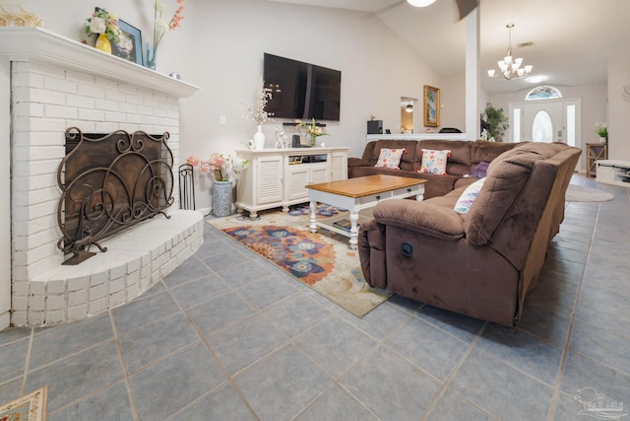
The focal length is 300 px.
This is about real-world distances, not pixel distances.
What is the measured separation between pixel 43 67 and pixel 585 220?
497 centimetres

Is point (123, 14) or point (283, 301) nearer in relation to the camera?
point (283, 301)

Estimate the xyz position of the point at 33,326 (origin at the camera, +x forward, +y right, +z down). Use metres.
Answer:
(1.49, -1.40, 0.58)

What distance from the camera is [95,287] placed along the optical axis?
1.60 metres

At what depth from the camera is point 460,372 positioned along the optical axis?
3.99 ft

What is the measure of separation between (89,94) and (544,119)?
10.7m

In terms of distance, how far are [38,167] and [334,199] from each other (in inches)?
77.7

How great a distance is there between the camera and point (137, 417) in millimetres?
1004

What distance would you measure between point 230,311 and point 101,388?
635mm

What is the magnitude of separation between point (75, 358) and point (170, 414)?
23.5 inches

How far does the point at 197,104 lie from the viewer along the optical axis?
3.47 metres

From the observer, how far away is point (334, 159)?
14.7 feet

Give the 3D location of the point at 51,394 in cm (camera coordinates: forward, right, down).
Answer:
(109, -96, 67)

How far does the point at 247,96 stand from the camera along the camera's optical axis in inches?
153

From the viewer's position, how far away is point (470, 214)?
1.40m

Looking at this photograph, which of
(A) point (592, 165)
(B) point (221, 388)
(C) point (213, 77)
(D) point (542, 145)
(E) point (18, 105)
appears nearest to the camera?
(B) point (221, 388)

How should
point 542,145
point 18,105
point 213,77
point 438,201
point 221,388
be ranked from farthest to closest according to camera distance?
point 213,77 > point 438,201 > point 542,145 > point 18,105 > point 221,388

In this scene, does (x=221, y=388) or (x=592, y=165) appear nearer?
(x=221, y=388)

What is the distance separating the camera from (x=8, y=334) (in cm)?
143

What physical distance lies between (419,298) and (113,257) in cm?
177

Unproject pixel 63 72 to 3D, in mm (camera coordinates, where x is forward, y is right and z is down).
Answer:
(1642, -1375, -754)

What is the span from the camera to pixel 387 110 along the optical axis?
6109mm

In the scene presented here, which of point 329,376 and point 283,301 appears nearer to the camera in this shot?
point 329,376
